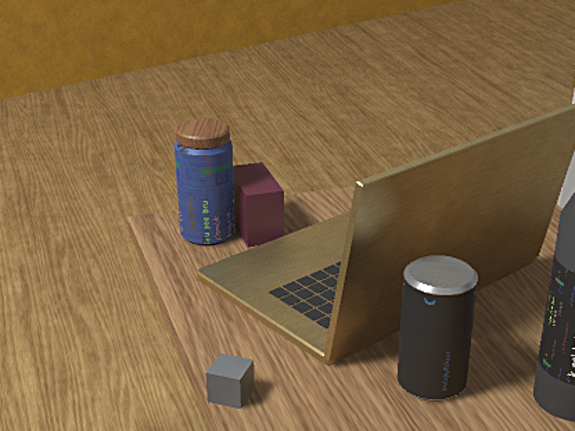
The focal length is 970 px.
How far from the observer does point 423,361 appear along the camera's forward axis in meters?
0.86

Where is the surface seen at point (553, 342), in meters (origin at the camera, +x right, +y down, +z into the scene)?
(0.234, 0.112, 0.832)

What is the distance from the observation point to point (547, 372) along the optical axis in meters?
0.85

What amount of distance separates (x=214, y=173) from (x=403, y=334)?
0.34 meters

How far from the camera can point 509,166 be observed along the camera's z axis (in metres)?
0.95

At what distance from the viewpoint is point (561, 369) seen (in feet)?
2.73

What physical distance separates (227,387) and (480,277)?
325mm

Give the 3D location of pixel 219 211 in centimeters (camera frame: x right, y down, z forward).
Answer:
(-7.7, -0.4, 112.8)

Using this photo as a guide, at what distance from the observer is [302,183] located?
114.24 inches

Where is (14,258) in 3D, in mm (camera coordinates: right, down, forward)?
(-678, 110, 2498)

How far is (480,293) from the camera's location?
105.0cm

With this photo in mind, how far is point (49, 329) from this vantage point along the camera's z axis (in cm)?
220.8

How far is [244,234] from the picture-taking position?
45.36 inches

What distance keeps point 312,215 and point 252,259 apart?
0.15 metres

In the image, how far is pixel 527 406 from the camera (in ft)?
2.85
